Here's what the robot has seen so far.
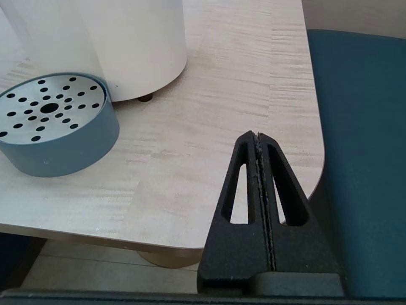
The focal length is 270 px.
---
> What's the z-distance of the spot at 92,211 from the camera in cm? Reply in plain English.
That's 27.0 cm.
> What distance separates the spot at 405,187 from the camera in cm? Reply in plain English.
The spot at 405,187 sits about 57.0 cm away.
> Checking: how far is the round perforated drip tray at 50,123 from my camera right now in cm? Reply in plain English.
That's 29.3 cm.
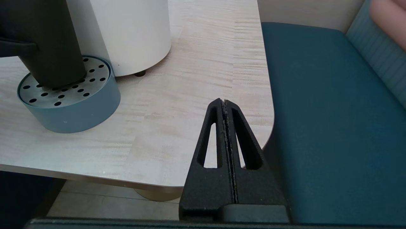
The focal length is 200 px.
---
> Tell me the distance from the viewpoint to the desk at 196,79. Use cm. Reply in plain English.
Somewhere near 35.7 cm.
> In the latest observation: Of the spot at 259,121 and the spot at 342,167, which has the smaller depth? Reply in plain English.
That would be the spot at 259,121.
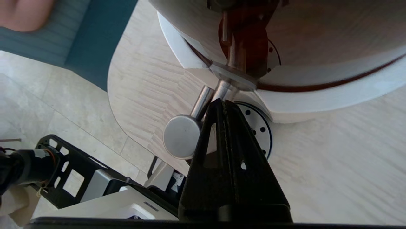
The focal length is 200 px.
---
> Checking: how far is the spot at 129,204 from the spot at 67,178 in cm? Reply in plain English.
It's about 24.8 cm.
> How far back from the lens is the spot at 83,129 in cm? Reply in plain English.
It's about 159.4 cm away.
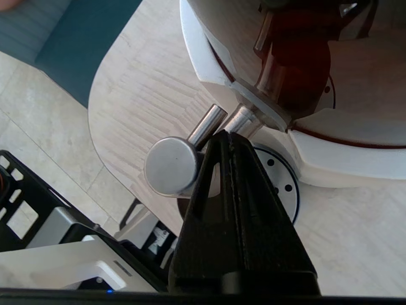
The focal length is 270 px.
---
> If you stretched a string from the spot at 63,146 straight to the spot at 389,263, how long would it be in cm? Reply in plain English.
160.2 cm
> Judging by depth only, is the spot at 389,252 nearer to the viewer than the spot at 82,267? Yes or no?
yes
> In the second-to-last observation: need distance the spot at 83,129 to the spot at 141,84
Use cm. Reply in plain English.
Around 141.9 cm.
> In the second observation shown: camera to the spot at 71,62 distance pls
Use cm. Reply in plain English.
About 26.2 cm.
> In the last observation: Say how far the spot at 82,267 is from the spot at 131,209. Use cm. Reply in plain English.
Looks like 69.0 cm.
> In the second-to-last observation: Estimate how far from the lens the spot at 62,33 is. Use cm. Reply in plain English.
I'd say 95.1 cm.
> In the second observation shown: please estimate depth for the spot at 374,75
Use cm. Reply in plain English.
82.7 cm from the camera.
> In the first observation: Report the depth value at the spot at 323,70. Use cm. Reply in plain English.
91.0 cm or so.
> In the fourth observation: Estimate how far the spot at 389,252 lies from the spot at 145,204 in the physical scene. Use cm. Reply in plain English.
About 30.7 cm apart.
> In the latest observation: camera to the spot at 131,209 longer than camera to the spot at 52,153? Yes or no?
no
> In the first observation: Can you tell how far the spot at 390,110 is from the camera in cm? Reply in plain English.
75.1 cm, roughly.
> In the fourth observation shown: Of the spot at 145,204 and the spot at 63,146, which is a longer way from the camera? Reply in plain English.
I think the spot at 63,146.
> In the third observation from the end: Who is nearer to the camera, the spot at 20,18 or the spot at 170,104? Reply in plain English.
The nearer one is the spot at 20,18.
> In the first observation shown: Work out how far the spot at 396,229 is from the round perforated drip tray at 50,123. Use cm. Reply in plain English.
It comes to 61.2 cm.
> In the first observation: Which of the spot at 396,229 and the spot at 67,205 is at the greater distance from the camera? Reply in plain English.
The spot at 396,229 sits farther back.
